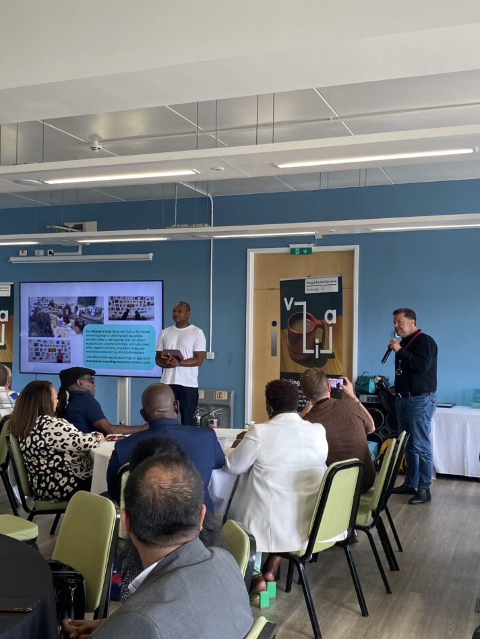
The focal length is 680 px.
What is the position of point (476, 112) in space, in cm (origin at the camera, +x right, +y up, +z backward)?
(184, 161, -531)

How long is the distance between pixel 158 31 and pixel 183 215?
6021mm

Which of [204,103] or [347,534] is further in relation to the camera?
[204,103]

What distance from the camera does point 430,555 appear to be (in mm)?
4563

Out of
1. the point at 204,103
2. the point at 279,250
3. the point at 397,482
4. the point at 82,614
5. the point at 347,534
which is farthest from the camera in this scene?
the point at 279,250

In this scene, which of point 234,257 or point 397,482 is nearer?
point 397,482

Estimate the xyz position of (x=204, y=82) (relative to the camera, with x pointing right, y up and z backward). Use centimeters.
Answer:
(-16, 109, -312)

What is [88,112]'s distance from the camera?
3646mm

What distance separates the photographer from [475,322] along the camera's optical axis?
7.49m

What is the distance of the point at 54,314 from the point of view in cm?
973

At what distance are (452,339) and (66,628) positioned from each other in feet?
20.7

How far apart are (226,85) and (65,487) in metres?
2.55

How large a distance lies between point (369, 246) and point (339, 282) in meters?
0.56

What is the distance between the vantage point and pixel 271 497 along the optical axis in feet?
11.4

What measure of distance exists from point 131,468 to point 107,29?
1.95 m

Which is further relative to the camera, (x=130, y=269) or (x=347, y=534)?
(x=130, y=269)

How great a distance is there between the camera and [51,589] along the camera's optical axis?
200 cm

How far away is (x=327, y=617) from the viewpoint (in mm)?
3551

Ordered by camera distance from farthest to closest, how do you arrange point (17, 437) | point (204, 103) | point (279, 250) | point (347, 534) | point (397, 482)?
point (279, 250) > point (397, 482) > point (204, 103) > point (17, 437) > point (347, 534)

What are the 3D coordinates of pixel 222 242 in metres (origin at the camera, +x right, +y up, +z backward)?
(-0.22, 1.00, -8.82)

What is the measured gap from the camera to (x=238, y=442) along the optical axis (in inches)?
169

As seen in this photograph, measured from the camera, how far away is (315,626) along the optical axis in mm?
3296

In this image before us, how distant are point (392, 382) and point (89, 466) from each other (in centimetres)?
439
